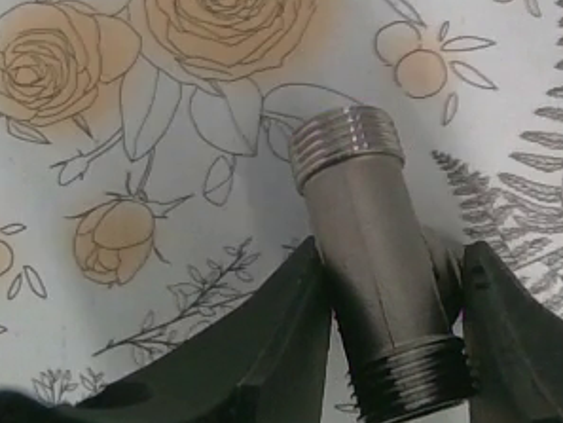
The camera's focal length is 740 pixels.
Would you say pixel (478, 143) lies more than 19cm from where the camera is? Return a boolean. false
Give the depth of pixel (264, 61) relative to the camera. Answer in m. 0.153m
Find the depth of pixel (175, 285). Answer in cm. 16.0cm
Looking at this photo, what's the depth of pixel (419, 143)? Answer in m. 0.149m
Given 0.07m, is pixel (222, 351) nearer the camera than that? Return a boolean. false
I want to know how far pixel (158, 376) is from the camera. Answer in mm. 88mm
